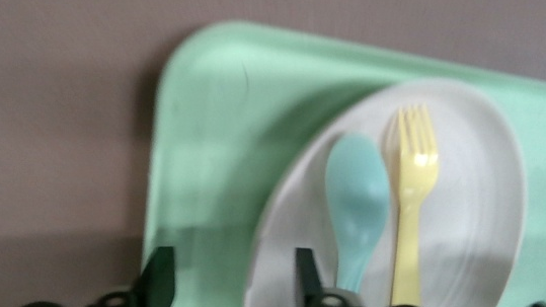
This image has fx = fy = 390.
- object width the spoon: 0.027m
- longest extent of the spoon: 0.060m
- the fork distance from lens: 0.194m
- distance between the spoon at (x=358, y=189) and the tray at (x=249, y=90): 0.064m
